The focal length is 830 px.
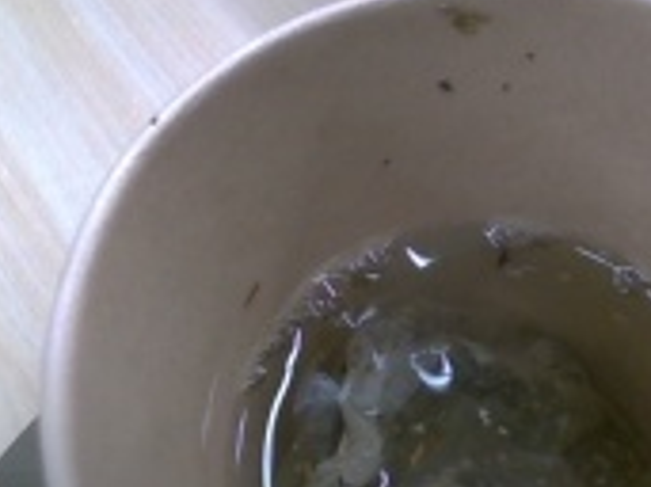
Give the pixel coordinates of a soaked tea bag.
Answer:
[432, 443]

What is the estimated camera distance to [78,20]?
0.228 m

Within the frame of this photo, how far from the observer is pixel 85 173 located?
195mm

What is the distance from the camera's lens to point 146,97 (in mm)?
206

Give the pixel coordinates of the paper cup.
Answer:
(527, 142)

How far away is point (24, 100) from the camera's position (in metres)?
0.212

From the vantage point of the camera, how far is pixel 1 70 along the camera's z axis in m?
0.221

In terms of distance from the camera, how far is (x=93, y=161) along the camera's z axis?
0.197 metres

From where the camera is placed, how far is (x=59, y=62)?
219mm
